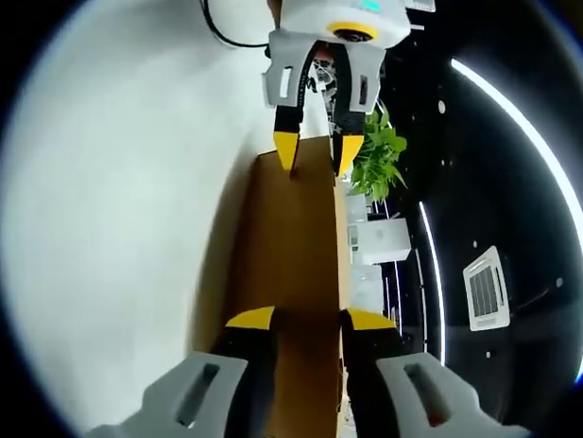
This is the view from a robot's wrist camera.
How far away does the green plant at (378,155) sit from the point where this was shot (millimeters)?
637 mm.

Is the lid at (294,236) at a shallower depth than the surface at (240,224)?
Yep.

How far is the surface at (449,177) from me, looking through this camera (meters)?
2.515 m.

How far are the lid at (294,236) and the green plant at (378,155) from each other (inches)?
24.5 in.

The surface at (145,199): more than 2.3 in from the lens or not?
Yep.

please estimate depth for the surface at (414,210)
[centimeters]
409.5 cm.

